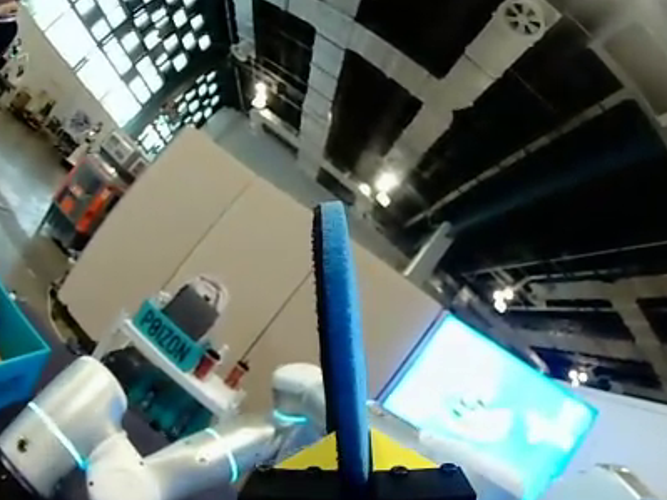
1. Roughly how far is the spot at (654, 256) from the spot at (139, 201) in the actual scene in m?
Somewhere around 6.30 metres.
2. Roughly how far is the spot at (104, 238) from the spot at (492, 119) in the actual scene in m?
Somewhere around 4.83 metres.
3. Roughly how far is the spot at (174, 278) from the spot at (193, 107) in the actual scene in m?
Somewhere around 6.47 metres.
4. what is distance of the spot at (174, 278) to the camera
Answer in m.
Somewhere near 2.21 metres.
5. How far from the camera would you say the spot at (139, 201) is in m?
It's roughly 2.35 metres from the lens.
